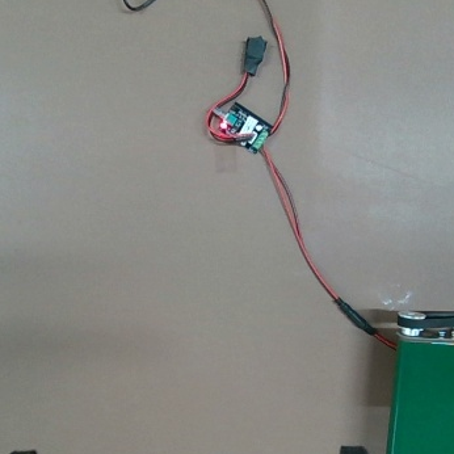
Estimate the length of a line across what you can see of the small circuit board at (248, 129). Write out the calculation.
Real span ≈ 4.9 cm
Edges: (226, 115), (264, 140)
Span in the image = sqrt((264 - 226)^2 + (140 - 115)^2) = 45 px
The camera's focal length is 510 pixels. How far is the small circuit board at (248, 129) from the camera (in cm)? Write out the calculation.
Depth = focal length * real span / span in the image = 510 * 4.9 / 45 = 55.5 cm
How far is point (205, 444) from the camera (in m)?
0.602
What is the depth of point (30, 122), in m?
0.541
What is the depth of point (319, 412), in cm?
60.1
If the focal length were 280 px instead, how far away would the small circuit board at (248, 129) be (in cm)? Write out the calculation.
Depth = focal length * real span / span in the image = 280 * 4.9 / 45 = 30.5 cm
